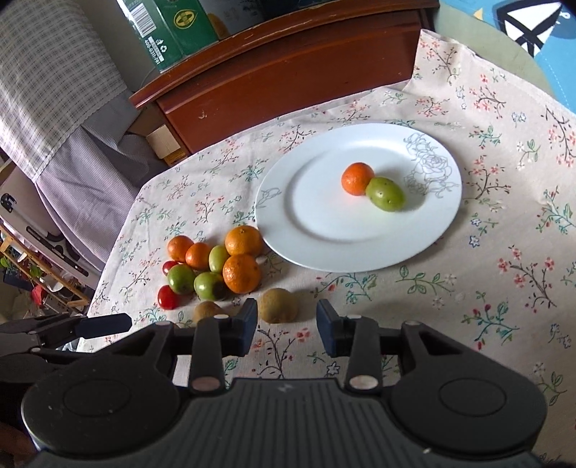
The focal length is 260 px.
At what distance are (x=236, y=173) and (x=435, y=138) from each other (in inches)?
10.30

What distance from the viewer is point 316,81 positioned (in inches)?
13.59

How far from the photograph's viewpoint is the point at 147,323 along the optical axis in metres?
0.251

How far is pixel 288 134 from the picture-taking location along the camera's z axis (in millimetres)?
358

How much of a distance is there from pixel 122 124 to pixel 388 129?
59.5 cm

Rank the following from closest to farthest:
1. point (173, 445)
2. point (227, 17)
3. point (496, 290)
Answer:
point (173, 445), point (496, 290), point (227, 17)

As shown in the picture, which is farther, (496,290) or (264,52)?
(264,52)

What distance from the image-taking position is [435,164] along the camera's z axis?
221mm

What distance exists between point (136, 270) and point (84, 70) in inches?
21.20

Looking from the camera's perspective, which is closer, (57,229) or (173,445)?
(173,445)

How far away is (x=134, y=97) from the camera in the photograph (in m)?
0.339

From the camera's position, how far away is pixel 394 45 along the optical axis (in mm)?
286

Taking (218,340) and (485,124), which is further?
(485,124)

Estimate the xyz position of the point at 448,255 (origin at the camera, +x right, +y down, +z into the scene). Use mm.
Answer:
(124, 10, 175)

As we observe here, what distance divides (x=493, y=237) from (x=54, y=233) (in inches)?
39.55

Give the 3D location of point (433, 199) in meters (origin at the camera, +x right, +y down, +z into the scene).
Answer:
(0.127, -0.036, 0.201)

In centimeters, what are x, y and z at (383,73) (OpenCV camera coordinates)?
(15.0, -25.3, 32.5)

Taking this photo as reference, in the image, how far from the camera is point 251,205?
30.7 centimetres

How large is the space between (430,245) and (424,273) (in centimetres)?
2.0

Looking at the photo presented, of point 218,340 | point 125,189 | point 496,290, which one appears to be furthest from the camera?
point 125,189

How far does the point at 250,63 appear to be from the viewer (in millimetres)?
322

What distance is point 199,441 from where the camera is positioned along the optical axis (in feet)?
0.125

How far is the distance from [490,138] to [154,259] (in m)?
0.438
